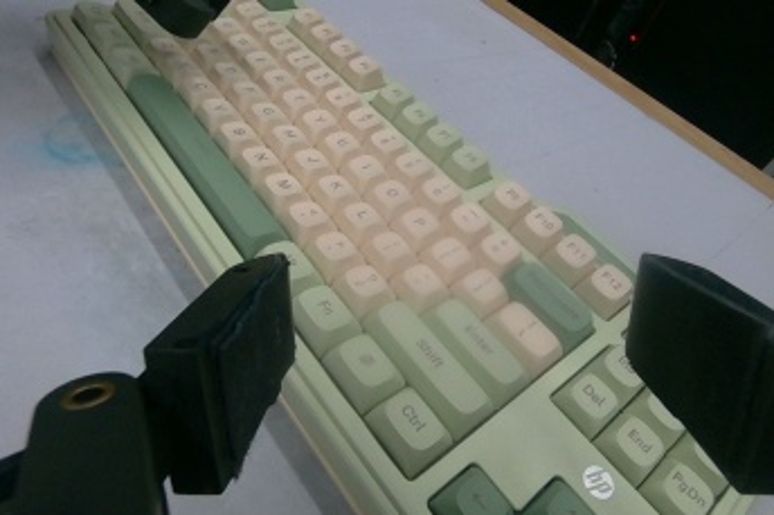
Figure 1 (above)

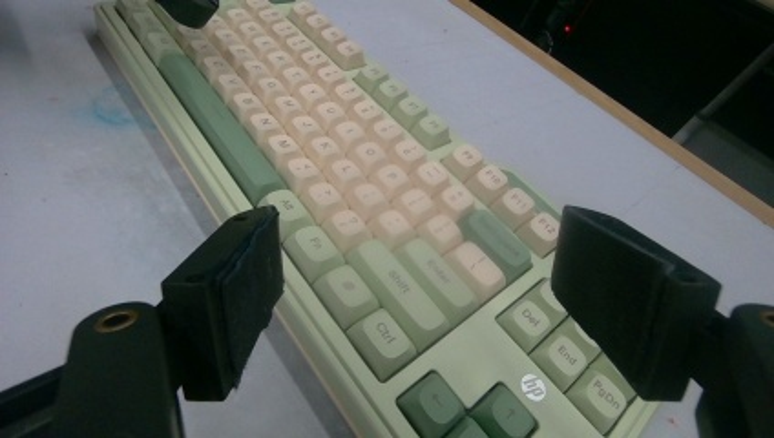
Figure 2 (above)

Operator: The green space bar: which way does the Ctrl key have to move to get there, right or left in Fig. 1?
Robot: left
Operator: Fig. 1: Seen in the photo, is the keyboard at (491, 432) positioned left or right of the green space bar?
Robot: right
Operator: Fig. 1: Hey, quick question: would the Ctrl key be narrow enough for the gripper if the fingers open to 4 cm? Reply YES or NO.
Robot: YES
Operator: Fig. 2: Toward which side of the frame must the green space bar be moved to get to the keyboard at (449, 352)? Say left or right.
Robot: right
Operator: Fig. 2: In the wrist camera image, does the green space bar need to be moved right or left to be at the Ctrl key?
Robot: right
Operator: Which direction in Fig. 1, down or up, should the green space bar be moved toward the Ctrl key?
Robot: down
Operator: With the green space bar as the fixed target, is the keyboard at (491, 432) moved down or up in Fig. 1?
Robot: up
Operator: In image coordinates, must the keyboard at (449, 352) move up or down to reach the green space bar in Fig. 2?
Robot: up
